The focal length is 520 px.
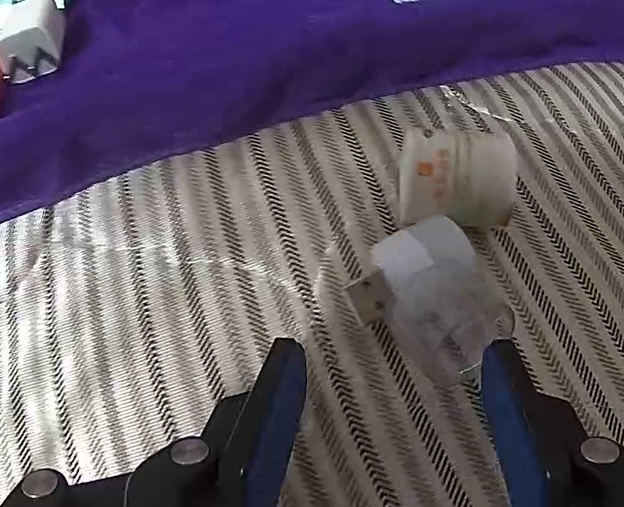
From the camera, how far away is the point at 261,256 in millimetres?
153

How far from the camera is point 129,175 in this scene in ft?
0.559

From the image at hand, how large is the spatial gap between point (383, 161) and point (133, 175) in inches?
3.38

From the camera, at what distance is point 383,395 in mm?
131

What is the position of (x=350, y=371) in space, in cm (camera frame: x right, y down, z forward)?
(1.0, 3.1, 13.5)

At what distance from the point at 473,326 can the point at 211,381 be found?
7.1cm

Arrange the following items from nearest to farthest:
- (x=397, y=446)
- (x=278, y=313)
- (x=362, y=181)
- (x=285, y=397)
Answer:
(x=285, y=397)
(x=397, y=446)
(x=278, y=313)
(x=362, y=181)

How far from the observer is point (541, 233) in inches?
5.95

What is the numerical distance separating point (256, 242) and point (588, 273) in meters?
0.102

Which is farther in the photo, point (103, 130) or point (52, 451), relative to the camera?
point (103, 130)

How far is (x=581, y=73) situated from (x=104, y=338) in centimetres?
20.5

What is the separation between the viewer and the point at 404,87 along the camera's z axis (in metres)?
0.179

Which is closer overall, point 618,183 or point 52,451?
point 52,451

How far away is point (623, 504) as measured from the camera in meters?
0.059

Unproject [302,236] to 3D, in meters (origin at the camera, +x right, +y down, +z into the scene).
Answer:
(-0.003, -0.005, 0.156)

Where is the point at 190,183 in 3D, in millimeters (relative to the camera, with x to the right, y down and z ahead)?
(-41, -22, 167)

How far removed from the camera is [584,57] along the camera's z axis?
0.188 meters

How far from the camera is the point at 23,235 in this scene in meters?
0.162

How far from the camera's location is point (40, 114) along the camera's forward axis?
14.0cm

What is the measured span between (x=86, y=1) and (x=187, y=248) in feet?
0.532

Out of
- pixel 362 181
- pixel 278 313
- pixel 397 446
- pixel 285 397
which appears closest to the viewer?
pixel 285 397

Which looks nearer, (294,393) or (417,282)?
(294,393)

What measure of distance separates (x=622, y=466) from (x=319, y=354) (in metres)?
0.086
